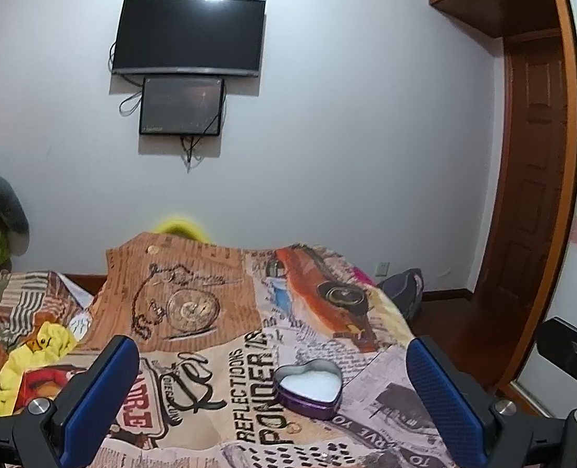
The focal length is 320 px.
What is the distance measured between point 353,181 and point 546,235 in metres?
1.281

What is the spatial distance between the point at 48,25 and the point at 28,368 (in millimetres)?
1737

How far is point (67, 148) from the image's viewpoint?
4.296 ft

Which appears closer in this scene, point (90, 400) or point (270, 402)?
point (90, 400)

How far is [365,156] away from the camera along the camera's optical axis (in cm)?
172.5

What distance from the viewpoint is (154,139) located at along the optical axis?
56.29 inches

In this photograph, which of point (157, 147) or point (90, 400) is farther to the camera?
point (157, 147)

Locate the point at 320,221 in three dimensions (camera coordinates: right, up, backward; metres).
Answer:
(0.174, 0.068, -1.765)

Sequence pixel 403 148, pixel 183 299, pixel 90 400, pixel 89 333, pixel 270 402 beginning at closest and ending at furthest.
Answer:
pixel 90 400, pixel 270 402, pixel 89 333, pixel 183 299, pixel 403 148

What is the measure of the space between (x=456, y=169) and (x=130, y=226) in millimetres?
2015

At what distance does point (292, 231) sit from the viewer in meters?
1.742

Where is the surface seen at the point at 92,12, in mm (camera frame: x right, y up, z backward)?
(-1000, 1188, -1138)

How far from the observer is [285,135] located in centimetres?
158.7

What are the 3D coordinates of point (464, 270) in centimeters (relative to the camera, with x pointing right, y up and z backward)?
(134.3, -26.5, -217.2)

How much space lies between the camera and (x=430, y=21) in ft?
5.192

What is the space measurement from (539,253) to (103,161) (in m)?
2.541

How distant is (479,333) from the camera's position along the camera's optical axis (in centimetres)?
173.5

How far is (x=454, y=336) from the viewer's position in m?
1.715

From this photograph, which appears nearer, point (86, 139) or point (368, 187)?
point (86, 139)

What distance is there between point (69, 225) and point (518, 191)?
107.17 inches

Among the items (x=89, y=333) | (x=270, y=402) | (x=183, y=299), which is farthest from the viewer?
(x=183, y=299)

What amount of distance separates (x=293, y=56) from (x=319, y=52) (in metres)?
0.144

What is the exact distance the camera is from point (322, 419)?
36.7cm
